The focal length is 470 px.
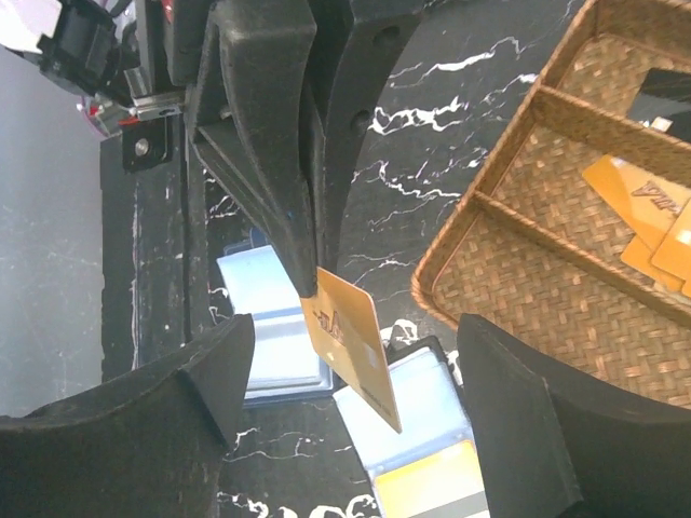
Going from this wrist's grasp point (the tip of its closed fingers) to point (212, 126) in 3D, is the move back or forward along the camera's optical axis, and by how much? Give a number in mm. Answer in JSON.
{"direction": "forward", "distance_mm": 23}

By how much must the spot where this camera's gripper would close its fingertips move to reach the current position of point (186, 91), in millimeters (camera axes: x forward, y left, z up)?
(23, 61, 81)

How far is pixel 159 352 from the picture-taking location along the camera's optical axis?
1.661 feet

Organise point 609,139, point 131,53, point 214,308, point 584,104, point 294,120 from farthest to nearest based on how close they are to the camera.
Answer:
point 131,53
point 214,308
point 609,139
point 584,104
point 294,120

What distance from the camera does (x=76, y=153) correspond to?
0.614 meters

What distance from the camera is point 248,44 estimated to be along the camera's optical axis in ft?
0.348

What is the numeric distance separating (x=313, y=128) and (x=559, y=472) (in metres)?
0.115

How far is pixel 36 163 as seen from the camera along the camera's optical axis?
2.122 feet

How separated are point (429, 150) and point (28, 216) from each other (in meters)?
0.549

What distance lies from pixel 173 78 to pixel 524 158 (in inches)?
11.82

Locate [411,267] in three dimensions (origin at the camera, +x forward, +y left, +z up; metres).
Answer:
(0.398, -0.057, -0.007)

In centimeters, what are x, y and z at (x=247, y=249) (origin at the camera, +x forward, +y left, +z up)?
(46.5, 9.6, 0.9)

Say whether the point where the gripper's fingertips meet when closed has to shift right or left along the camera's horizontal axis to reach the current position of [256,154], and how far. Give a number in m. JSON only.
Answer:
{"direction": "left", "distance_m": 0.030}

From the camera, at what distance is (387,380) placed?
160 mm

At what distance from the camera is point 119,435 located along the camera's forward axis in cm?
6.8

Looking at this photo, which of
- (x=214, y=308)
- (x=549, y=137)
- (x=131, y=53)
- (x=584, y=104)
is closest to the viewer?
(x=584, y=104)

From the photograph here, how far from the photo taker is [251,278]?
437mm

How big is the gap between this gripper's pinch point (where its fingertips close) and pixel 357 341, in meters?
0.024

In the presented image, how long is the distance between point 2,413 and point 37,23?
0.471m

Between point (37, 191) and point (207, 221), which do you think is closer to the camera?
point (207, 221)

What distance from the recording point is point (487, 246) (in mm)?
370

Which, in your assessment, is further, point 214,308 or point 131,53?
point 131,53

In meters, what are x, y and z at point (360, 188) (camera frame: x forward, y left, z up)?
(0.430, -0.014, 0.065)

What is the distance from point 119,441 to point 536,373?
0.241 ft

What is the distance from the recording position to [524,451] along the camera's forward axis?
8.9cm

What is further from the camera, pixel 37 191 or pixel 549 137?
pixel 37 191

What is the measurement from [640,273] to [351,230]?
0.762ft
